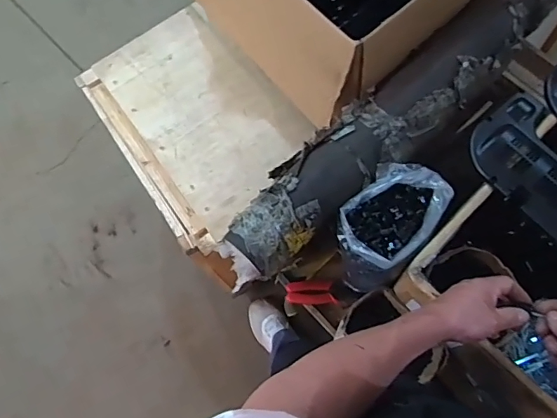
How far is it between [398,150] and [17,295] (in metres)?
1.480

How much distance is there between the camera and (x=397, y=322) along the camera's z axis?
56.8 centimetres

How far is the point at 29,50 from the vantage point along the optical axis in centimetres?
203.9

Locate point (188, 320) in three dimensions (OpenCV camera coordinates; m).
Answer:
(-0.296, 0.367, 1.583)

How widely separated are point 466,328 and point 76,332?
1.431 metres

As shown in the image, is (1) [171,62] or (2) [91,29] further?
(2) [91,29]

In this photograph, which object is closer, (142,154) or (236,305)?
(142,154)

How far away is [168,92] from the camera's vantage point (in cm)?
108.2

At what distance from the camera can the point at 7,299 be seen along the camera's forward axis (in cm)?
169.0

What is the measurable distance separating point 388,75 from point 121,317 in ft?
4.022

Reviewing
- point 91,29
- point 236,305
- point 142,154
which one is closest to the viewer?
point 142,154

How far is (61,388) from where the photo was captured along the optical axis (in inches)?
64.07

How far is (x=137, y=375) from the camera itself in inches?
63.25

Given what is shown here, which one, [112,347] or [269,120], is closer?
[269,120]

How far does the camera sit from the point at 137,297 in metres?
1.645

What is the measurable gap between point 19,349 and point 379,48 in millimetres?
1563

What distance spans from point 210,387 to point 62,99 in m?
1.238

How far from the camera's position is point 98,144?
1806mm

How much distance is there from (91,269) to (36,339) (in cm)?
30.0

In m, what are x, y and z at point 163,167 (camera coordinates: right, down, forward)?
(-0.243, -0.088, 1.015)

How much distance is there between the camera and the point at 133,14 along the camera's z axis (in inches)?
77.95

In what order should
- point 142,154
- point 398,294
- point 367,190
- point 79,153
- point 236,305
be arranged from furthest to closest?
point 79,153 → point 236,305 → point 142,154 → point 398,294 → point 367,190

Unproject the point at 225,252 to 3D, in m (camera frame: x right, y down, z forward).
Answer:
(-0.085, 0.069, 0.776)
